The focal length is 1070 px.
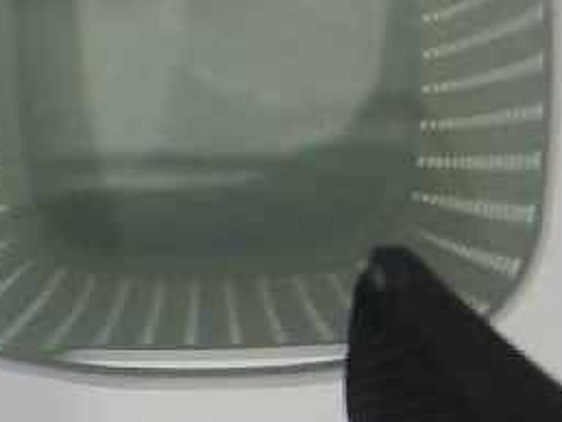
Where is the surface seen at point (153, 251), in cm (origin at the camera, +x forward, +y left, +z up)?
(32.5, 3.8, -1.2)

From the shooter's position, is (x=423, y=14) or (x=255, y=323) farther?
(x=423, y=14)

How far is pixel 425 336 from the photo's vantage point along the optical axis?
0.326ft

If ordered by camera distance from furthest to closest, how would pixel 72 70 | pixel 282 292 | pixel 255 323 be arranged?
pixel 72 70, pixel 282 292, pixel 255 323

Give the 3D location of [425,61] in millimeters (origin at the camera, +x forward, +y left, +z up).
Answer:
(315, -42, 43)

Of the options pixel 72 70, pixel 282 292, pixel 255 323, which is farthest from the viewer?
pixel 72 70

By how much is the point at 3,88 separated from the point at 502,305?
0.524 ft

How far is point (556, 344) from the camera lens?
1.101 ft

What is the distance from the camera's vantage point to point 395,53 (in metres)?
0.328

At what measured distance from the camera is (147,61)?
32.5 centimetres

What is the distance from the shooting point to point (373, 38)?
0.329m

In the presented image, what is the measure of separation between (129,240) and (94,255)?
0.011m

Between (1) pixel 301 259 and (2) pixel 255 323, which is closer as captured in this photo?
(2) pixel 255 323

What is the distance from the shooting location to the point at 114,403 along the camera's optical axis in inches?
12.91

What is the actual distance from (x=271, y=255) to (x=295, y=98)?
4.8cm

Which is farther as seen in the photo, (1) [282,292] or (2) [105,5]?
(2) [105,5]

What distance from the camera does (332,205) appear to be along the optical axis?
32.9 cm

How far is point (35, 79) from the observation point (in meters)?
0.321

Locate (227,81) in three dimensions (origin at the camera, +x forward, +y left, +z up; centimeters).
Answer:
(32.7, 1.6, 3.9)

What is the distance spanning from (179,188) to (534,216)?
118mm

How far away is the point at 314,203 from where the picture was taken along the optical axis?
328 millimetres

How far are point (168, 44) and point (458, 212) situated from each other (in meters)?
0.103

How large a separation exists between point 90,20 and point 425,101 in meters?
0.104
